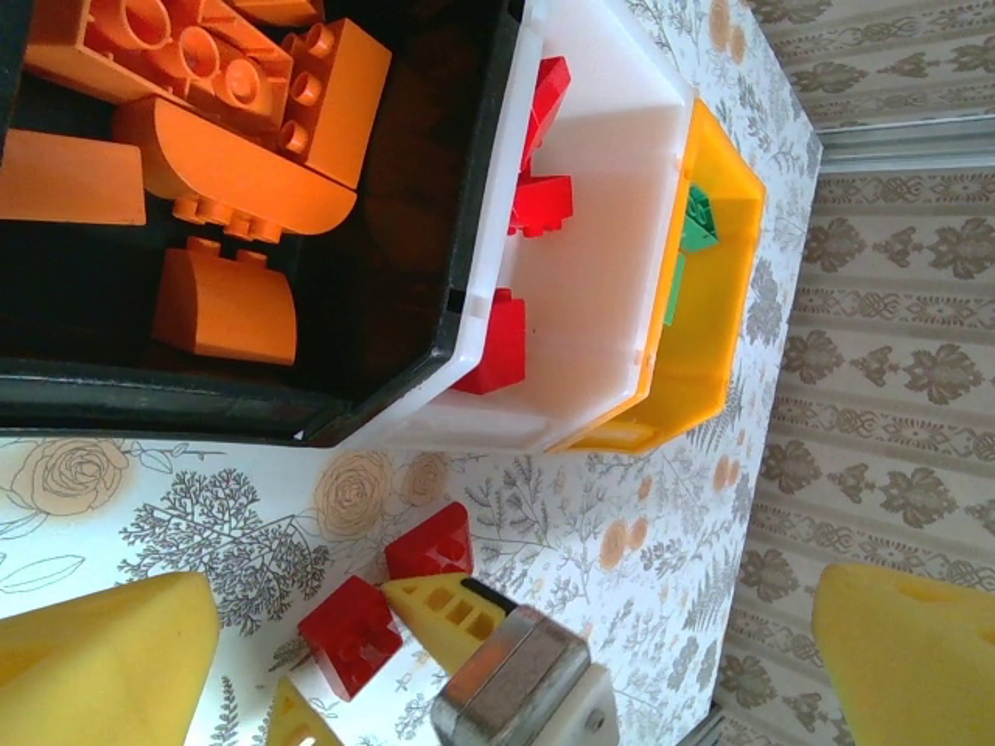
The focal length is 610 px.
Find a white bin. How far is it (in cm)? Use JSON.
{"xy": [599, 233], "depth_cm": 28.5}
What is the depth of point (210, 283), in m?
0.173
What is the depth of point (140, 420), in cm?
15.7
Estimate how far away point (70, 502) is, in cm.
17.9
